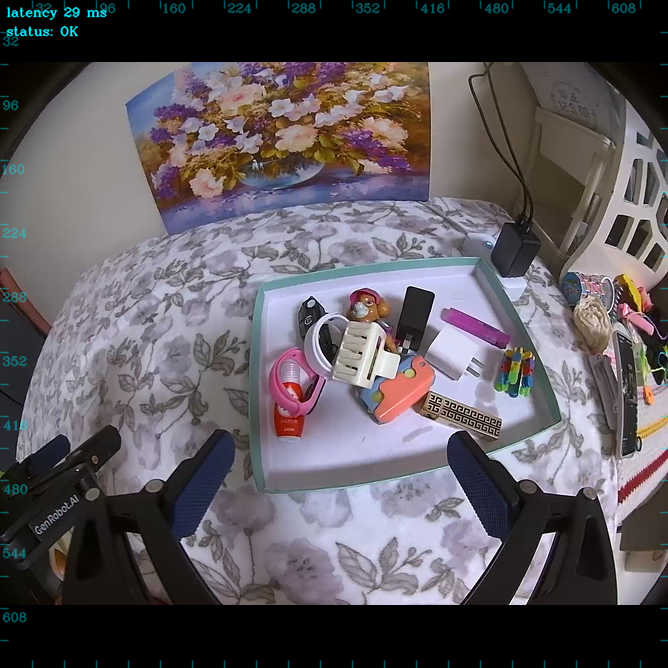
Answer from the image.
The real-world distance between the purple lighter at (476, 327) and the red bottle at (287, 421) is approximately 22.0 centimetres.
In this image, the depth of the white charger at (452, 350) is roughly 22.6 centimetres.
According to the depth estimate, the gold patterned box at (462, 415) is 20.6 centimetres from the camera.
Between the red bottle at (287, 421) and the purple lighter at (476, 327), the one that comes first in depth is the red bottle.
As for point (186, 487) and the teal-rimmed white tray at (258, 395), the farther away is the teal-rimmed white tray at (258, 395).
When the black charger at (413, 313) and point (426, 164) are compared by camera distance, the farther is point (426, 164).
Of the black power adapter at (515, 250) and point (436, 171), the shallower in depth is the black power adapter at (515, 250).
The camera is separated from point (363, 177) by 39.1 centimetres.
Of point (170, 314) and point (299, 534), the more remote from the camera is point (170, 314).
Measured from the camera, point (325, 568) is 16.6 centimetres away.
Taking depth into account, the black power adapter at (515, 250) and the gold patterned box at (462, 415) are 20.1 centimetres apart.
